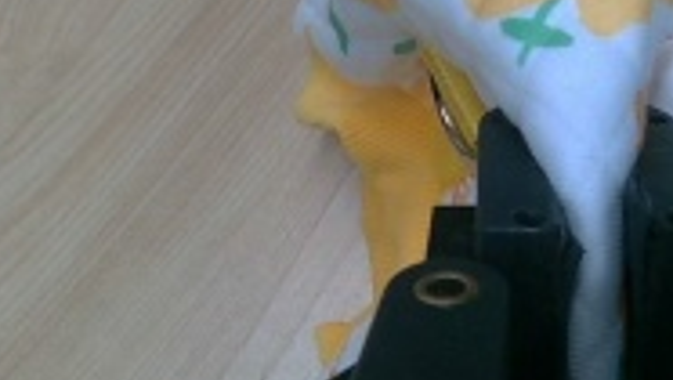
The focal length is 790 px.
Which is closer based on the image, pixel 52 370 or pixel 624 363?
pixel 624 363

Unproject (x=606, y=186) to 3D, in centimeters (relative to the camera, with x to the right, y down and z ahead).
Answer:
(3.0, 0.0, 8.5)

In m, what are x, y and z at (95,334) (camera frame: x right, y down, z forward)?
(-0.069, 0.042, 0.256)

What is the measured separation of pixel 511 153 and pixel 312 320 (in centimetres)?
15.7

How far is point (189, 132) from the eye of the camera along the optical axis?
0.260 metres

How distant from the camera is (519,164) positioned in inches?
3.52

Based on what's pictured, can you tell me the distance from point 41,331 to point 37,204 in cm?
3.9

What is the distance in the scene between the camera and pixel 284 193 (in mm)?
249

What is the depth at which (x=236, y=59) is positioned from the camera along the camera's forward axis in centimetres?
26.0

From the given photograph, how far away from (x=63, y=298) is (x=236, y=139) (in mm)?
70

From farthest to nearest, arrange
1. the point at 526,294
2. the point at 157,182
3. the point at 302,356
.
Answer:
1. the point at 157,182
2. the point at 302,356
3. the point at 526,294

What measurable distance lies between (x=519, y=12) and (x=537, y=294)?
1.39 inches

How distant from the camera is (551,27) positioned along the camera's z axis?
0.296 feet

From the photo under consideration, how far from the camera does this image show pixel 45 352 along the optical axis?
0.259m

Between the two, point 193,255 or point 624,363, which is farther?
point 193,255

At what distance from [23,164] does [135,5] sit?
2.42 inches

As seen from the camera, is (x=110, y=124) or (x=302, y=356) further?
(x=110, y=124)

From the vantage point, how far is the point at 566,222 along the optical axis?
8.4cm

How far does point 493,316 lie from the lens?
0.224ft

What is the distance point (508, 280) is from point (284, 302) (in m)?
0.170

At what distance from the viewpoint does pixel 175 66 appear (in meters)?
0.265

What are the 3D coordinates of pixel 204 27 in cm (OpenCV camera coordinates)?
(-4.2, -5.3, 26.5)

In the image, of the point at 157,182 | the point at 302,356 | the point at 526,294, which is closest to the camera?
the point at 526,294
